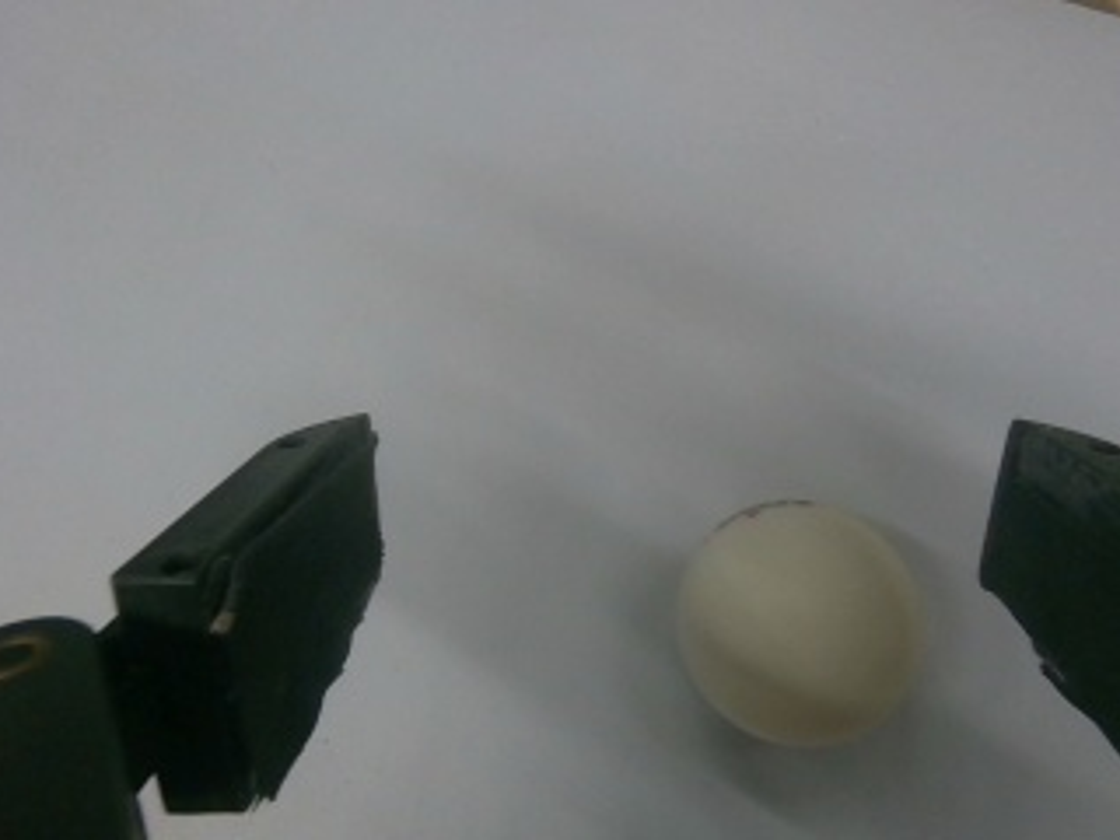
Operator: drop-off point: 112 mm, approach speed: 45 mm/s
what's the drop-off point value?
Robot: it's 112 mm
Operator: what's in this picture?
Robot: a round object sits on a plain flat surface between the two jaws of a gripper.
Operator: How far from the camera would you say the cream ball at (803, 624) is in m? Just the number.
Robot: 0.114
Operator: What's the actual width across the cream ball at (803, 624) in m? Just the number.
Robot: 0.038
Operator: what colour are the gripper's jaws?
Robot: they're a very dark, blackish colour.
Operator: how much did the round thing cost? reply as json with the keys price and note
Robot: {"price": null, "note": "can't tell the price from a photo"}
